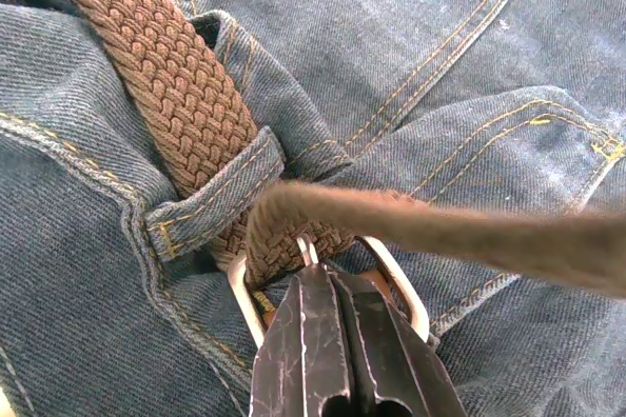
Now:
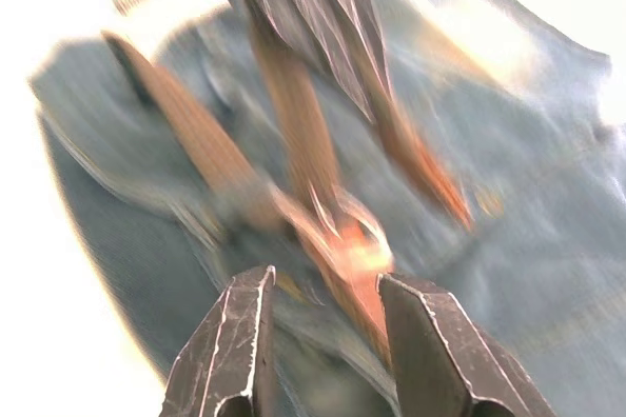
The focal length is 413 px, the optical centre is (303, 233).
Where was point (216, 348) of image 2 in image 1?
on the gripper
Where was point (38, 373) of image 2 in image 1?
out of view
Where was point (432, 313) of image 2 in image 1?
on the gripper
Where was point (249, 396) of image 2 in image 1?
on the gripper
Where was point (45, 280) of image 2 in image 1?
out of view
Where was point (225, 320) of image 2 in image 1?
on the gripper
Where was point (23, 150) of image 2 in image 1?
out of view
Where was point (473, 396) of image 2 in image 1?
on the gripper
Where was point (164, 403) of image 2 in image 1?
on the gripper
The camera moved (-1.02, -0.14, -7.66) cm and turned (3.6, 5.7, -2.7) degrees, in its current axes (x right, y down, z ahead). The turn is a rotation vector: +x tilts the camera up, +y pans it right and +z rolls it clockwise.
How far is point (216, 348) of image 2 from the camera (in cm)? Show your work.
Same point in image 1: it moves with the camera, so can't triangulate
Estimated depth ~ 6.6 cm
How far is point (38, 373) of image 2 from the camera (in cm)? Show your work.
Same point in image 1: out of view, so can't triangulate
Estimated depth ~ 15.3 cm
